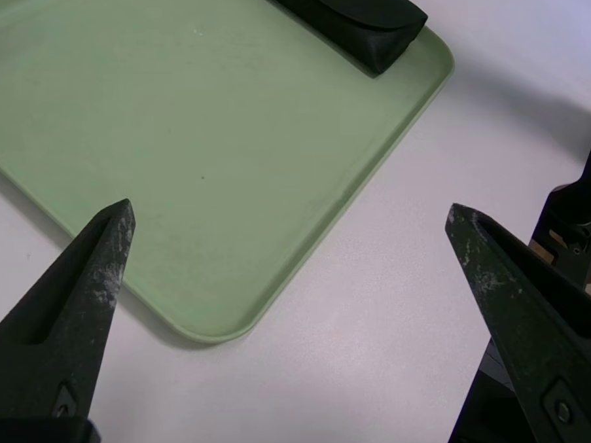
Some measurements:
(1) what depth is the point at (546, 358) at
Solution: 3.4 in
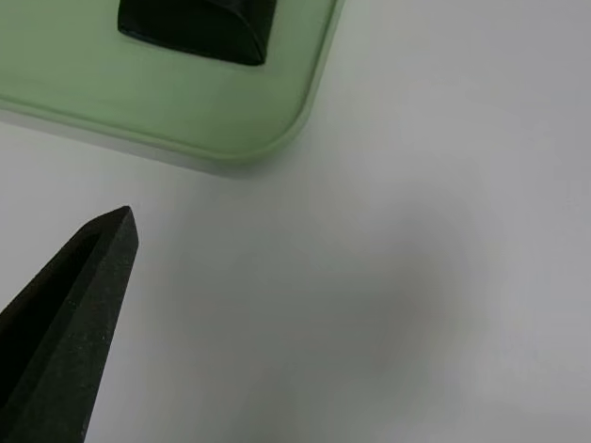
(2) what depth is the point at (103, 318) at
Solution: 4.0 in
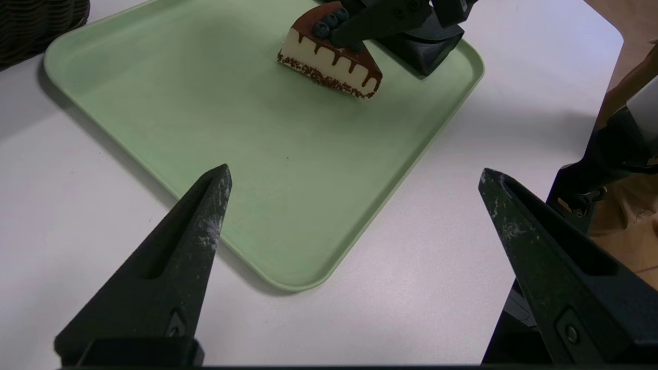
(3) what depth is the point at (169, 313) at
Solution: 2.9 in
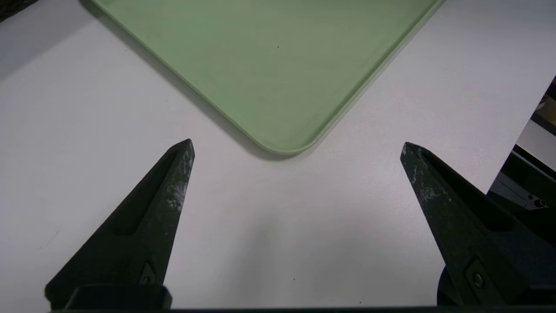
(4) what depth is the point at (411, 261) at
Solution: 8.5 in
